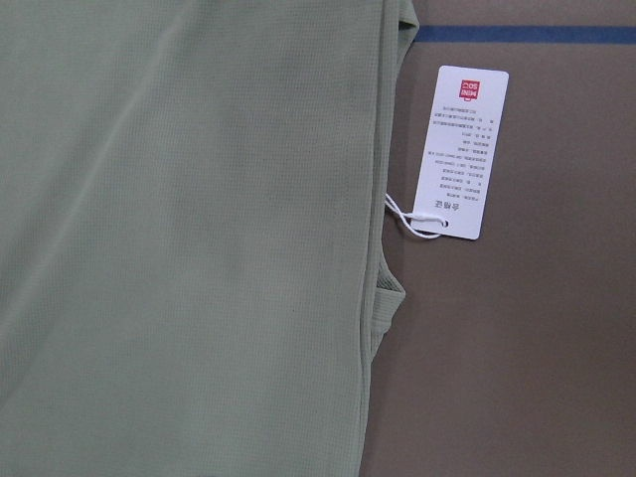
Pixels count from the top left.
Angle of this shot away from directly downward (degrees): 10 degrees
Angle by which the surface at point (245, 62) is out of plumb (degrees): 89 degrees
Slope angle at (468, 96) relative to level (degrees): 1 degree
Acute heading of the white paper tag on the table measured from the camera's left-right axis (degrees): 80 degrees
